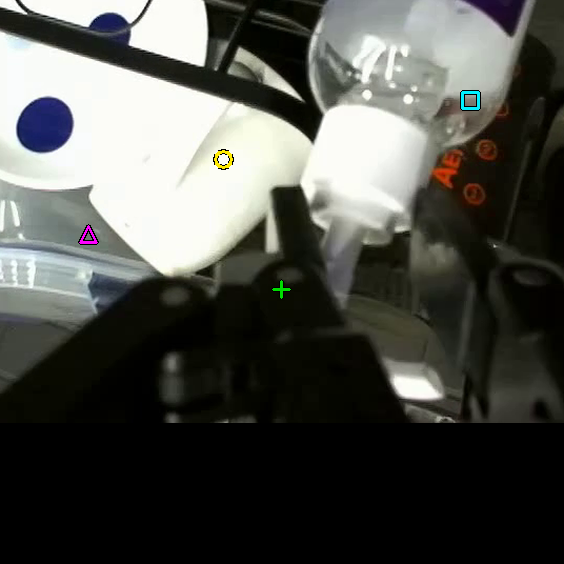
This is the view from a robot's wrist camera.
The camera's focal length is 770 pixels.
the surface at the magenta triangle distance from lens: 41.1 cm
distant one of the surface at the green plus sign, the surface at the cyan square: the surface at the cyan square
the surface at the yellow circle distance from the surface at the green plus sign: 23.6 cm
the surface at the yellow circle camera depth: 35.6 cm
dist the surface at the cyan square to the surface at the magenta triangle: 27.6 cm
